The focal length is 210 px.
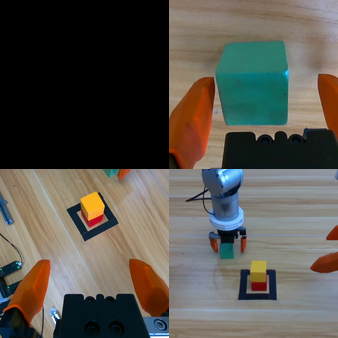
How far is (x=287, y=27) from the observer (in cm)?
13.7

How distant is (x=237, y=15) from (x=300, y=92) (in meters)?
0.078

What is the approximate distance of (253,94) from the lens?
0.394ft

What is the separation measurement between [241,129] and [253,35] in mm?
94

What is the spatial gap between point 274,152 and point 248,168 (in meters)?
0.010

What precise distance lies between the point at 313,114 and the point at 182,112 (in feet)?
0.387

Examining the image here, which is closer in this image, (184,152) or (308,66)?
(184,152)

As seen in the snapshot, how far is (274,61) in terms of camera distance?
0.394 ft

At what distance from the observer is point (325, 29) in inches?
5.39

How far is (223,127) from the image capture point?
0.196 m

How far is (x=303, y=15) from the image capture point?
0.132 meters

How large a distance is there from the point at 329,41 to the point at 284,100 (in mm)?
55

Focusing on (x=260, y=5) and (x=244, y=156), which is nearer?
(x=244, y=156)

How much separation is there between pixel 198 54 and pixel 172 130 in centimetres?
7.5

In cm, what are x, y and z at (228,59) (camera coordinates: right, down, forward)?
(-1.5, -1.5, 12.6)

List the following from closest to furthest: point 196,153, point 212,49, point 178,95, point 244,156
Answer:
point 244,156, point 196,153, point 212,49, point 178,95

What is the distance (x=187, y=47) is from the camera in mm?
150

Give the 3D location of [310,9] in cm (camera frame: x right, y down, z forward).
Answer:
(3.6, -4.7, 13.0)

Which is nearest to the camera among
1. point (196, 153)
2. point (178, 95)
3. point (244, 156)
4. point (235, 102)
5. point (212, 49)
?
point (244, 156)

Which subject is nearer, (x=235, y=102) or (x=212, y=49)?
(x=235, y=102)

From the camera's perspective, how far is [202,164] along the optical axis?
0.763 feet

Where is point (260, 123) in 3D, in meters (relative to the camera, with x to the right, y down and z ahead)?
(0.005, 0.024, 0.133)

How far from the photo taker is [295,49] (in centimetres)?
14.7
